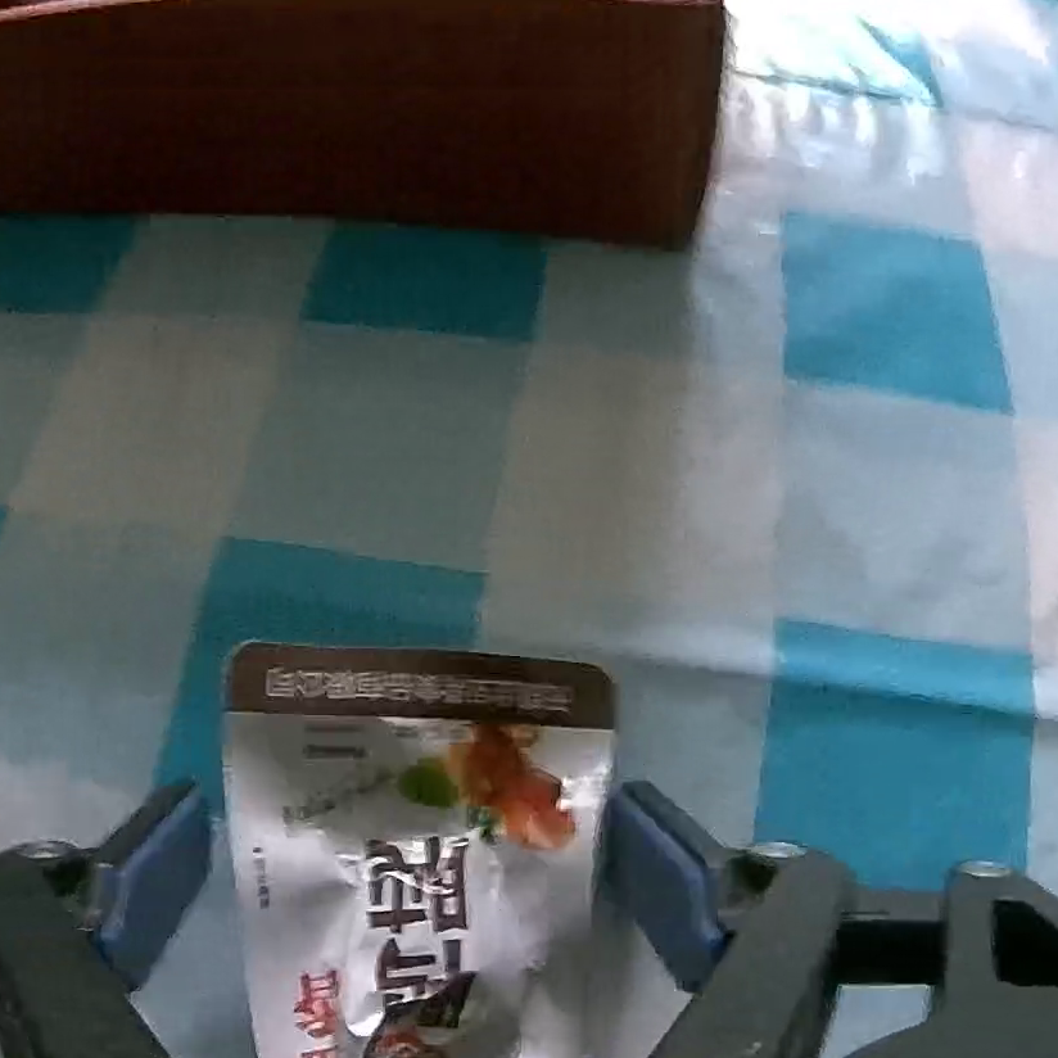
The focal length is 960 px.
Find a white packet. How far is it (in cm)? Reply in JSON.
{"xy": [414, 804], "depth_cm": 13.1}
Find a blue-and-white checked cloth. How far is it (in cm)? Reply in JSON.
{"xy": [955, 509], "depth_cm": 17.5}
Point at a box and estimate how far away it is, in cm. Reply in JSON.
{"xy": [456, 103], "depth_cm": 18.6}
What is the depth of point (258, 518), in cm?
19.6
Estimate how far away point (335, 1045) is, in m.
0.123
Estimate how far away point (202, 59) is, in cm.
18.7
